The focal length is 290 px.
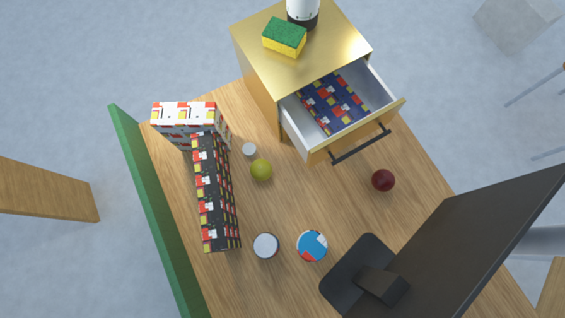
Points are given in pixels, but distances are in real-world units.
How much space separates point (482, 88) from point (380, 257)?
1.753 metres

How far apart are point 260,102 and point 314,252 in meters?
0.443

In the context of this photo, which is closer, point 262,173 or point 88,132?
point 262,173

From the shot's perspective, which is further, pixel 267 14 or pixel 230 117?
pixel 230 117

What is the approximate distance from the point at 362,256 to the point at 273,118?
44.9cm

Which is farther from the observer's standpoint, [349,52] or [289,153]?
[289,153]

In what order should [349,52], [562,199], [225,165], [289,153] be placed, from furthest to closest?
[562,199] → [289,153] → [225,165] → [349,52]

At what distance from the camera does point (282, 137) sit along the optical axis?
2.793 feet

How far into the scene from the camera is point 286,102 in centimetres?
78.4

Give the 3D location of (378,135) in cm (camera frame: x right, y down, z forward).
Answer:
(22.9, -5.5, 67.9)

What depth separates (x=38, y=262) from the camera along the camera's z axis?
1702mm

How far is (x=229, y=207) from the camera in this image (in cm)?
74.6

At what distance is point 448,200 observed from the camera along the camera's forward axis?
71.3 cm

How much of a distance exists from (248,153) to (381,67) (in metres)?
1.531

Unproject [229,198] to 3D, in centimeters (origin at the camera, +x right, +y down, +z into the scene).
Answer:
(-14.4, 10.7, 77.1)

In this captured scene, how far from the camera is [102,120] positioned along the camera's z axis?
1.960 metres

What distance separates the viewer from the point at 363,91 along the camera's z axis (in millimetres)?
776

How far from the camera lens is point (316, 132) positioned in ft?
2.480

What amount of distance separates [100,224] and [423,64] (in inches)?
93.48

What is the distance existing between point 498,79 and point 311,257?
2053 mm

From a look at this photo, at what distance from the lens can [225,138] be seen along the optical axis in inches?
32.30

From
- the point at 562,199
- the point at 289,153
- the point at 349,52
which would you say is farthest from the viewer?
the point at 562,199

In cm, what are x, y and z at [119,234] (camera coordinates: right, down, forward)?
(-99.1, 45.8, 173.3)
